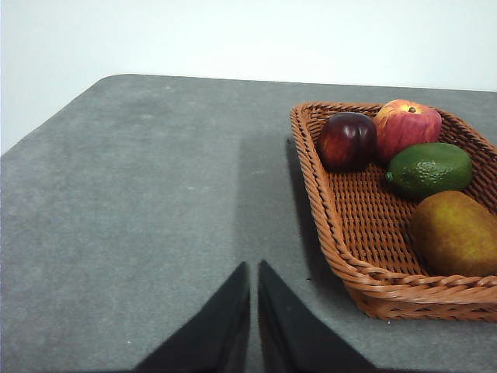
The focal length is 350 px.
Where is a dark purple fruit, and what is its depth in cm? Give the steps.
Location: (345, 140)
Edge pixels: (317, 141), (376, 141)
Span in the image = 376 - 317 = 59 px
Physical span ~ 6.2 cm
Depth = focal length * physical span / span in the image = 350 * 6.2 / 59 = 36.8 cm
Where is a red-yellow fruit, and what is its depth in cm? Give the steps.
Location: (408, 127)
Edge pixels: (376, 136), (438, 111)
Span in the image = sqrt((438 - 376)**2 + (136 - 111)**2) = 67 px
Physical span ~ 6.8 cm
Depth = focal length * physical span / span in the image = 350 * 6.8 / 67 = 35.5 cm
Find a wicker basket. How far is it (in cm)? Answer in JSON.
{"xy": [333, 224], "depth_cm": 23.1}
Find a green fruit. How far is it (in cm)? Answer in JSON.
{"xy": [429, 168], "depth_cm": 32.3}
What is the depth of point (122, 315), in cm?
23.4
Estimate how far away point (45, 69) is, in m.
0.668
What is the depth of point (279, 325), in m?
0.081
